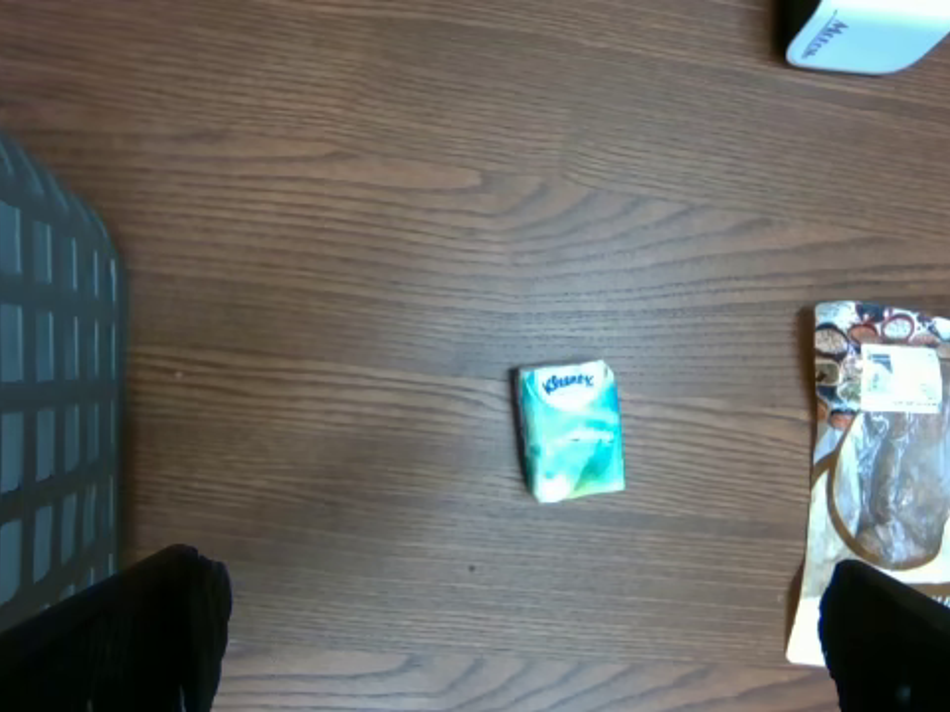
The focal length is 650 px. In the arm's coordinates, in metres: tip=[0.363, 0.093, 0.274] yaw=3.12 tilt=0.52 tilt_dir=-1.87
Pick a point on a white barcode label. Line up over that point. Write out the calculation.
White barcode label: pixel (899, 366)
Where the gripper would land: (441, 436)
Offset right in the image ≈ 0.291 m
Offset up in the image ≈ 0.043 m
Image right, in the arm's axes = (cos(yaw), sin(yaw)) = (cos(3.12), sin(3.12)) = (-1.000, 0.022)
Image up, in the arm's axes = (-sin(yaw), cos(yaw)) = (-0.022, -1.000)
Move = offset right × image right + offset up × image up = 0.291 × (-1.000, 0.022) + 0.043 × (-0.022, -1.000) = (-0.292, -0.037) m
Goal = tip + move = (0.363, 0.093) + (-0.292, -0.037) = (0.071, 0.056) m
Distance to move = √((-0.292)² + (-0.037)²) = 0.294 m
Lined up before moving (within 0.02 m)? 0.294 ≥ 0.02, so no
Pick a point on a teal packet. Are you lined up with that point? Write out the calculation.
Teal packet: pixel (569, 396)
Where the gripper would land: (441, 436)
Offset right in the image ≈ 0.069 m
Offset up in the image ≈ 0.023 m
Image right, in the arm's axes = (cos(yaw), sin(yaw)) = (cos(3.12), sin(3.12)) = (-1.000, 0.022)
Image up, in the arm's axes = (-sin(yaw), cos(yaw)) = (-0.022, -1.000)
Move = offset right × image right + offset up × image up = 0.069 × (-1.000, 0.022) + 0.023 × (-0.022, -1.000) = (-0.070, -0.021) m
Goal = tip + move = (0.363, 0.093) + (-0.070, -0.021) = (0.293, 0.072) m
Distance to move = √((-0.070)² + (-0.021)²) = 0.073 m
Lined up (within 0.02 m)? 0.073 ≥ 0.02, so no
